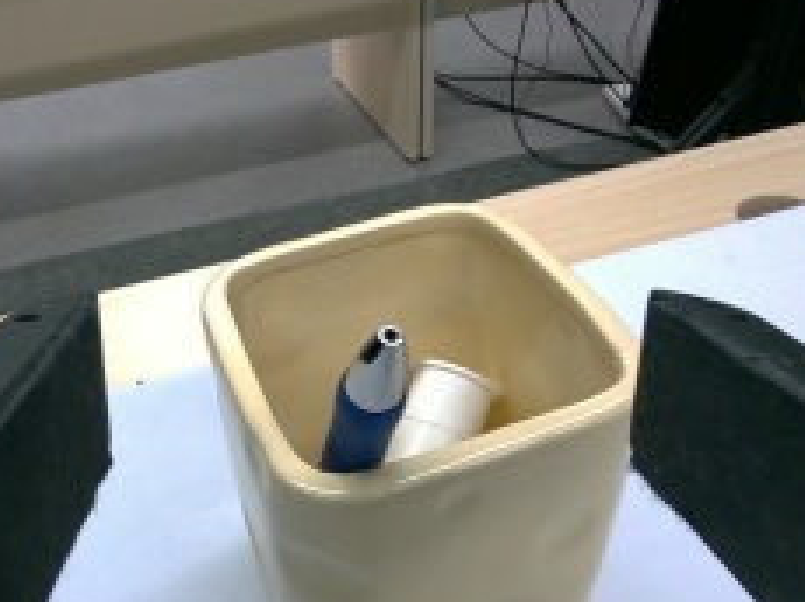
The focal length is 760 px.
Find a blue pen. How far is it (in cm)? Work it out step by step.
Location: (372, 386)
Opposite edges: (337, 393), (405, 409)
Size in pixels = sqrt((405 - 337)^2 + (409 - 393)^2) = 70 px
Physical size ≈ 1.1 cm
Distance = focal length * physical size / size in pixels = 760 * 1.1 / 70 = 11.9 cm
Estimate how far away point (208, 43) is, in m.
1.521
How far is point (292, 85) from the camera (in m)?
2.218
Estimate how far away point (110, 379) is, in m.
0.359
